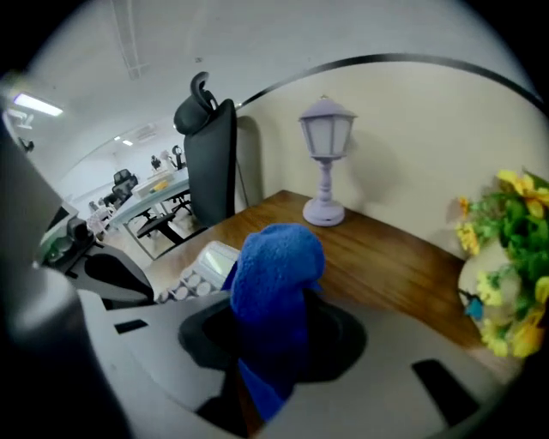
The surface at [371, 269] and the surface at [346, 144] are 7 inches apart.
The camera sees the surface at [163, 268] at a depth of 7 inches.
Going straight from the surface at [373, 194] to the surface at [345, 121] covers 5 inches.
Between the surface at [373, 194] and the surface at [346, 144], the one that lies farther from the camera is the surface at [373, 194].
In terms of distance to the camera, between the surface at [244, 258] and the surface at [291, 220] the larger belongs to the surface at [291, 220].
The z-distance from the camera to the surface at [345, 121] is 5 inches.
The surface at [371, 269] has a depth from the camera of 5 inches.
